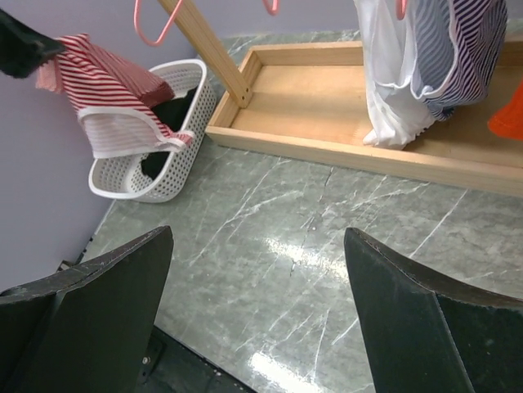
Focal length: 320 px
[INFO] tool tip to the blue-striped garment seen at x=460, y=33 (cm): 26
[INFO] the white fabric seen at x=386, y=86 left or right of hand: right
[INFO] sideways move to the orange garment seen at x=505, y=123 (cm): right: 24
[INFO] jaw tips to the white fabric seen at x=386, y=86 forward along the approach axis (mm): 191
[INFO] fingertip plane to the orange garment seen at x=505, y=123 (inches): 7
